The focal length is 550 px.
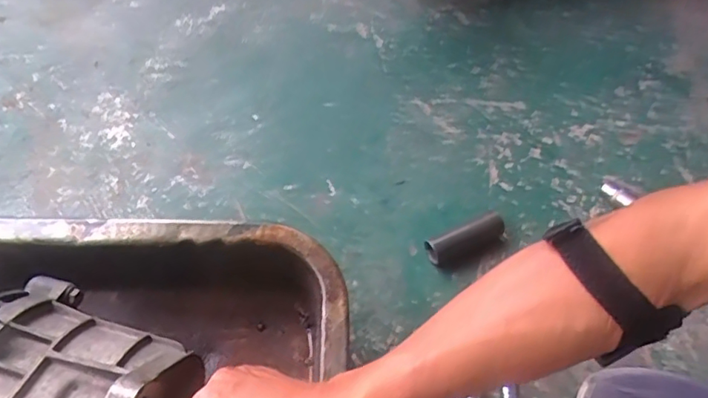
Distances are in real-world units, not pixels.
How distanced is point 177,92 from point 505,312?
46.9 centimetres

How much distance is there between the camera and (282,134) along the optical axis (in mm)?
609

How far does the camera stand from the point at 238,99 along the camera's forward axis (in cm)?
63.2

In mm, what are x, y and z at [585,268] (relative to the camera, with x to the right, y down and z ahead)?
(128, 38, 306)

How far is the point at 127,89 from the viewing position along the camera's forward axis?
63.1cm

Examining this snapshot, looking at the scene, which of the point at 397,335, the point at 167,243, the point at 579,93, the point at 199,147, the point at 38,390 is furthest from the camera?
the point at 579,93

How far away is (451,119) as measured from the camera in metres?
0.636

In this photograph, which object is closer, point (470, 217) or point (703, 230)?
point (703, 230)

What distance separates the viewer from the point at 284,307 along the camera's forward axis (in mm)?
522

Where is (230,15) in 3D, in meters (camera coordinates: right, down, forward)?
(-0.154, -0.228, 0.688)

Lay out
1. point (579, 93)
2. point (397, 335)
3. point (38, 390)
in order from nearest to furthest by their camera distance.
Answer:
point (38, 390), point (397, 335), point (579, 93)

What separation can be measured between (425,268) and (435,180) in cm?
10.2

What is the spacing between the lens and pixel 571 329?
30.8 centimetres

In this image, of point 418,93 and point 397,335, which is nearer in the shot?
point 397,335

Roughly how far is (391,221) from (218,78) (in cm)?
26.2

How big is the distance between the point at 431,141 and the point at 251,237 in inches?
10.36

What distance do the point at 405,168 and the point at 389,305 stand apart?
0.155 metres

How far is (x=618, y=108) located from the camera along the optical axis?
0.676m

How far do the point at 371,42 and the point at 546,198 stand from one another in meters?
0.272

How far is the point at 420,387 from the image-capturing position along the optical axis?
0.315m

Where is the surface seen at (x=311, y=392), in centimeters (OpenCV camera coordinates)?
(-2.7, 12.0, 34.4)

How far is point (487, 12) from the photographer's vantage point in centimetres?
70.4

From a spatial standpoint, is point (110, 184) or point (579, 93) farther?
point (579, 93)
